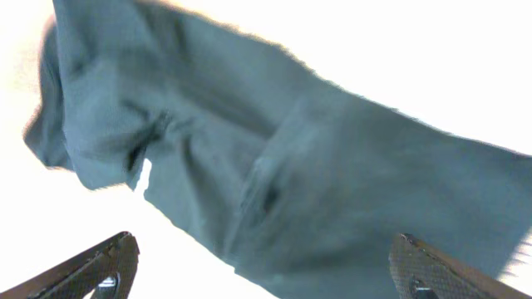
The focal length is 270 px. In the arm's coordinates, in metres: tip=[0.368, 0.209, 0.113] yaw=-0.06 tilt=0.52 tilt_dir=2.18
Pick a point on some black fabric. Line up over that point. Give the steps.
Black fabric: at (298, 174)
Spot straight below the gripper: (313, 193)
Gap right in the image: about -0.011 m
Gap up in the image: about 0.013 m
Image right, in the arm's axes = (cos(yaw), sin(yaw)) = (cos(-0.06), sin(-0.06)) = (0.998, -0.060)
Image up, in the arm's axes = (-sin(yaw), cos(yaw)) = (0.060, 0.998)
Move = gap right * image right + gap up * image up = -0.011 * (0.998, -0.060) + 0.013 * (0.060, 0.998) = (-0.010, 0.014) m
Goal = tip + move = (0.368, 0.209) + (-0.010, 0.014) = (0.358, 0.223) m
Distance to move = sqrt((-0.010)^2 + 0.014^2) = 0.017 m
Lined up to begin with (within 0.02 m)? 0.017 < 0.02, so yes
